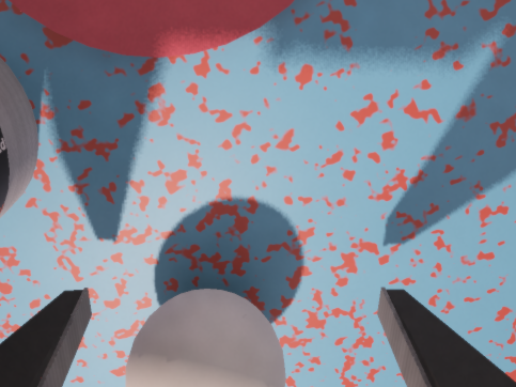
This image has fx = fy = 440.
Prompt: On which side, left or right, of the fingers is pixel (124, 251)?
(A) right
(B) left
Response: B

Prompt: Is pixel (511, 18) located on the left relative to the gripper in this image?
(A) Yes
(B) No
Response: B

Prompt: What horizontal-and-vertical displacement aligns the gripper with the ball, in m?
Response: Left: 0.006 meters; down: 0.001 meters

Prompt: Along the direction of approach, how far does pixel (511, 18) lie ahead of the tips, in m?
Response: 0.014 meters

